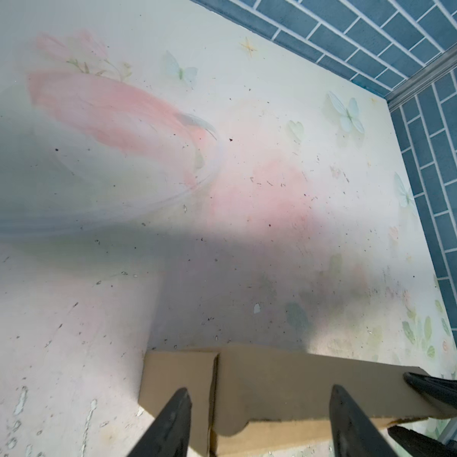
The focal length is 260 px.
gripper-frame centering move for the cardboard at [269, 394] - 1 centimeter to the right, 2 centimeters down
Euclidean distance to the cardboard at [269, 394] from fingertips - 3 centimeters
